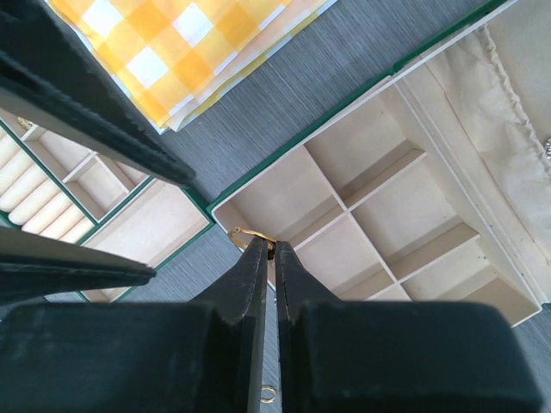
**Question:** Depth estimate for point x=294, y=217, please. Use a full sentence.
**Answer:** The range from the camera to point x=294, y=217 is 0.315 m.

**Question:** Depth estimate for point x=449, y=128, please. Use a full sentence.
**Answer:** The range from the camera to point x=449, y=128 is 0.239 m.

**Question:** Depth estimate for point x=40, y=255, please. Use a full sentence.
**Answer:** The range from the camera to point x=40, y=255 is 0.086 m.

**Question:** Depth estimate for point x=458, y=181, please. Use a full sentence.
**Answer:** The range from the camera to point x=458, y=181 is 0.244 m.

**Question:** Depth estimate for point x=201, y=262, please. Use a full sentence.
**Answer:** The range from the camera to point x=201, y=262 is 0.336 m.

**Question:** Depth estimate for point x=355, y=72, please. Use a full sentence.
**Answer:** The range from the camera to point x=355, y=72 is 0.287 m.

